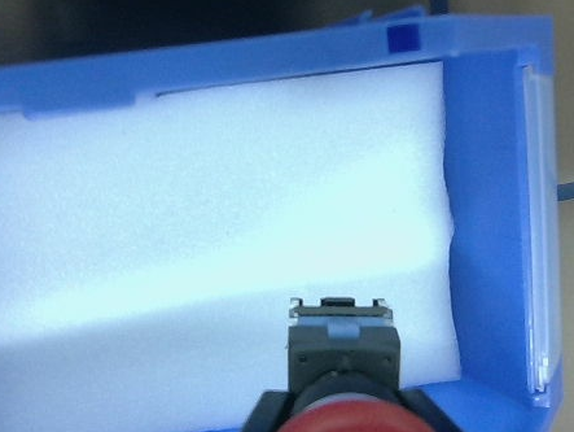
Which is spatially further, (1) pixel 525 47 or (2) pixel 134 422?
(2) pixel 134 422

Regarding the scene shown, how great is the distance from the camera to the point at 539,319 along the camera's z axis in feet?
0.93

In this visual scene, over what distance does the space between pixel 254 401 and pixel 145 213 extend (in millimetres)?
116

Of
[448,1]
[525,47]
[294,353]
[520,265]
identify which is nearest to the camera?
[294,353]

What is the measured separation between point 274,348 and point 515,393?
0.12 meters

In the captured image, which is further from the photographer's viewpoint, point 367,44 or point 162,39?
point 162,39

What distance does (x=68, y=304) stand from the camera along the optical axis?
0.30 m

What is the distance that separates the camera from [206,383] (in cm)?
31.6

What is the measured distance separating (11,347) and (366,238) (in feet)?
0.60

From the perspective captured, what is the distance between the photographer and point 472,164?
29.4cm

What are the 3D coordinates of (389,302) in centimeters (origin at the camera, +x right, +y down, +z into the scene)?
(5.5, 4.7, 32.4)

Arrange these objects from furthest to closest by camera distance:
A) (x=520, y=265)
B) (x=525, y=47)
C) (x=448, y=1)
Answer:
1. (x=448, y=1)
2. (x=520, y=265)
3. (x=525, y=47)

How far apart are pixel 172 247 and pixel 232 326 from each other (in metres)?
0.05

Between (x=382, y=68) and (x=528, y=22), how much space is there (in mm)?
76

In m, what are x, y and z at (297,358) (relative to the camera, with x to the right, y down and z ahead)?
(0.003, 0.038, 0.161)

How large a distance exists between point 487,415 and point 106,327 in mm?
197

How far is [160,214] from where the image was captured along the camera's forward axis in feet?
0.97

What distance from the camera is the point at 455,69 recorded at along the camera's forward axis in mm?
290

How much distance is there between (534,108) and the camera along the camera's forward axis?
0.26 meters

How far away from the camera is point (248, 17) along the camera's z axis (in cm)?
29.6

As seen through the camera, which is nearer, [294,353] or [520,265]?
[294,353]

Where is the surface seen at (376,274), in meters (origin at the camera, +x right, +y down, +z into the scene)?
(0.048, 0.031, 0.320)

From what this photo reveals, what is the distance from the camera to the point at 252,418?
0.14 metres
